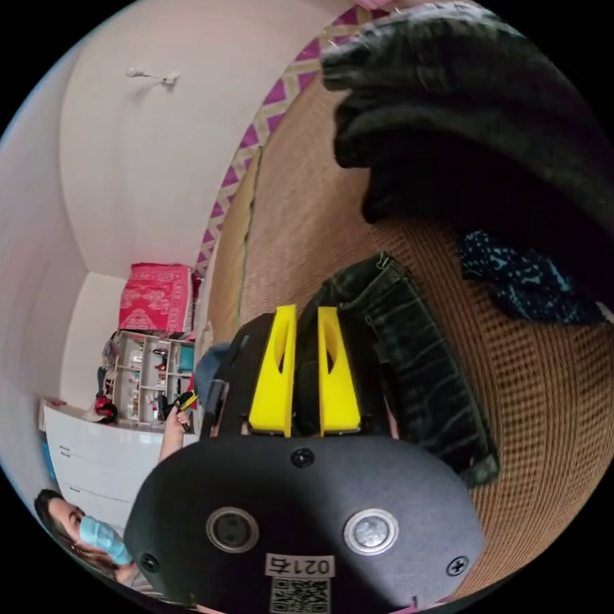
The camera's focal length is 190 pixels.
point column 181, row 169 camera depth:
1.61m
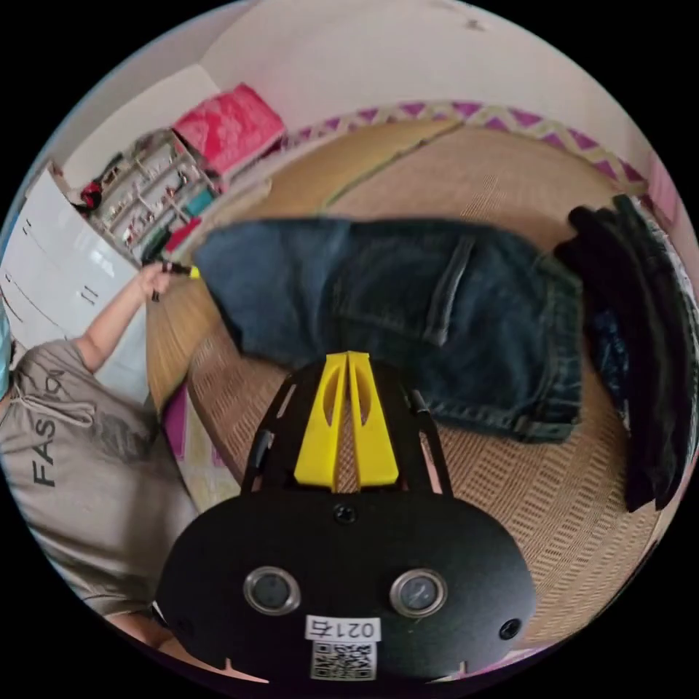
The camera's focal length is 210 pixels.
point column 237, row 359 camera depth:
0.39m
